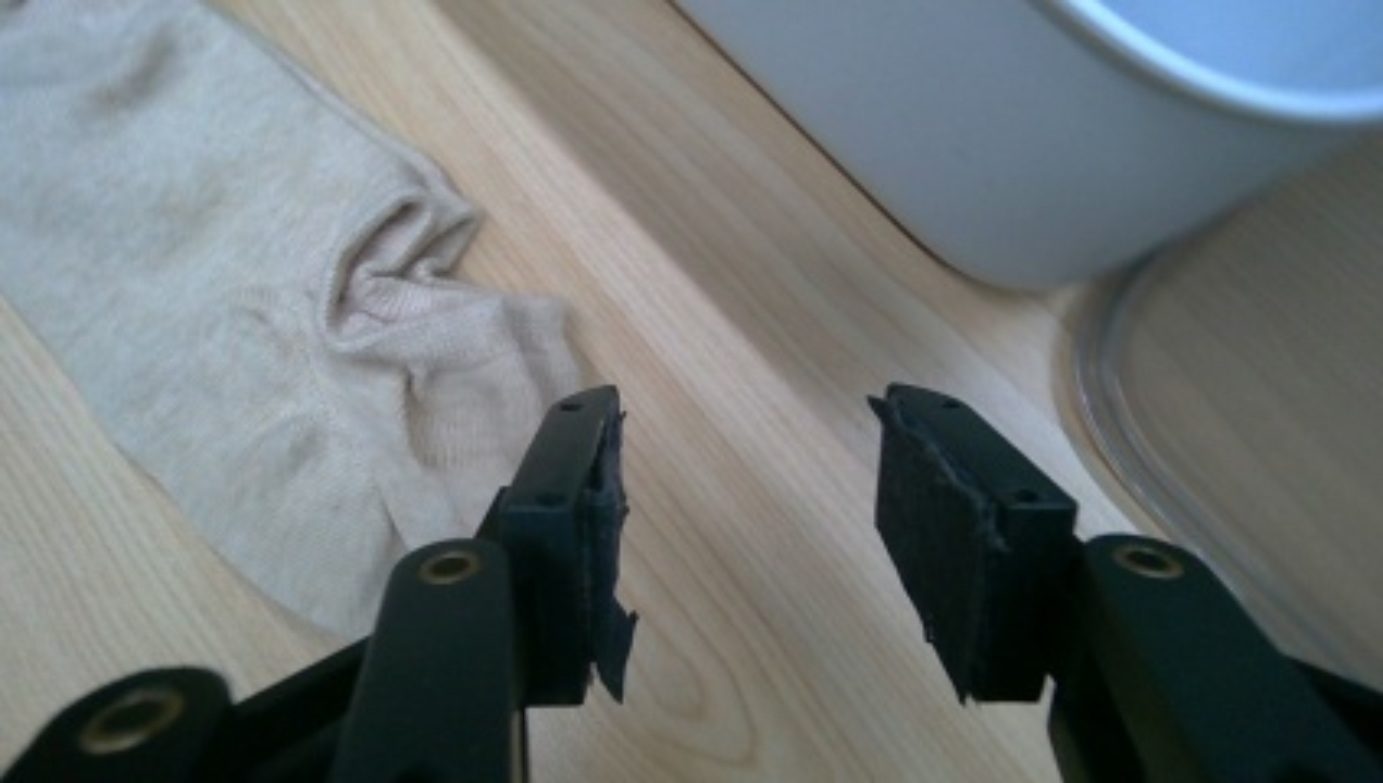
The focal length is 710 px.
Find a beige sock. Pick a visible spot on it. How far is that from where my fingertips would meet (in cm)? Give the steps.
Where the fingertips would meet: at (745, 445), depth ≈ 11.2 cm
Beige sock: at (324, 383), depth ≈ 15.7 cm
Forward = object depth − fingertip depth = 15.7 − 11.2 = 4.5 cm
Right of the fingertips ≈ -9.0 cm
Down from the fingertips ≈ -1.1 cm
Straight-line distance = √(forward² + right² + down²) = √(4.5² + (-9.0)² + (-1.1)²) = 10.1 cm
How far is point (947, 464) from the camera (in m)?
0.080
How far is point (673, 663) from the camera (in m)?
0.146
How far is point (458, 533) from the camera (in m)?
0.151
